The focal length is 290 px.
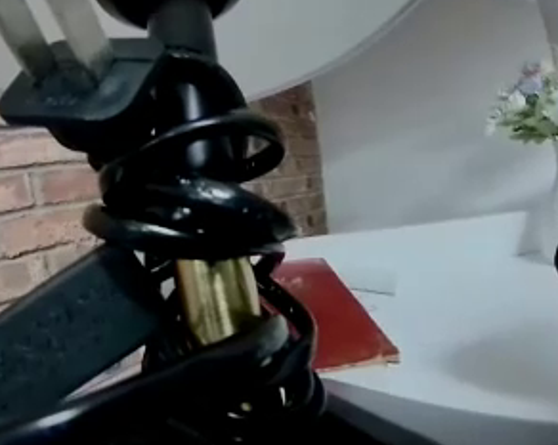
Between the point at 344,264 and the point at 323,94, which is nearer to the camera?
the point at 344,264

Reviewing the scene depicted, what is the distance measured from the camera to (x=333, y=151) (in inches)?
37.25

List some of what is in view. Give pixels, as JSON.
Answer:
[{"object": "thin brass stem", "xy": [213, 291]}]

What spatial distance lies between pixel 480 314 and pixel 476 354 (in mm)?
83

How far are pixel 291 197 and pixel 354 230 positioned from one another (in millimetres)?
276

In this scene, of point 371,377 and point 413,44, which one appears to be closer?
point 371,377

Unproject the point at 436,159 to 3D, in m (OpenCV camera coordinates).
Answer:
(0.460, -0.184, 0.786)

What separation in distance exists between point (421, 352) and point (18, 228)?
0.497m

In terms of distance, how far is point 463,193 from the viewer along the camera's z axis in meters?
0.760

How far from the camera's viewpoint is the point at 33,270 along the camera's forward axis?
1.018 ft

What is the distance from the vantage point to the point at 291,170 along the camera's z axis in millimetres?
824

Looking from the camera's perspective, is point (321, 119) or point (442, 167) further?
point (321, 119)

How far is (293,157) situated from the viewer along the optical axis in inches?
32.86

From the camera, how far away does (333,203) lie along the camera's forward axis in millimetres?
982

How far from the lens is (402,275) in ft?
1.392

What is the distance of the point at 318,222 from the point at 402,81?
1.682 ft

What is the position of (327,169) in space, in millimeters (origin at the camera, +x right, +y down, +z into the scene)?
(166, -182, 968)

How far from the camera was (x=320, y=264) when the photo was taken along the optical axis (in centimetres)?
39.8
